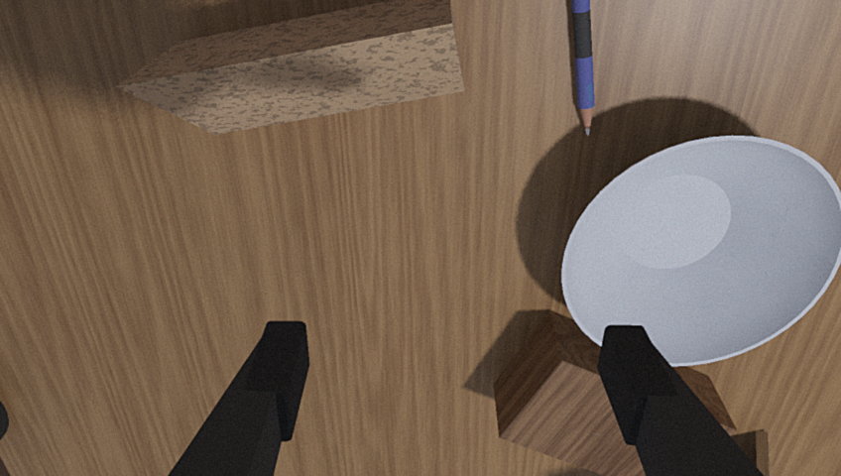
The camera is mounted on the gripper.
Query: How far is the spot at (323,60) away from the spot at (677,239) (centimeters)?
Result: 24.2
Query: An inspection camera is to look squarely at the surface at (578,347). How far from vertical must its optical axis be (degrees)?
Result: 90
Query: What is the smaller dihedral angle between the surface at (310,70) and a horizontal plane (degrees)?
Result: 55
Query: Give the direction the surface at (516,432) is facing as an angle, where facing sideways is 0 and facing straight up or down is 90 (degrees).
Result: 90
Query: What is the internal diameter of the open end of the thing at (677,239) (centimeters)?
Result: 14.5
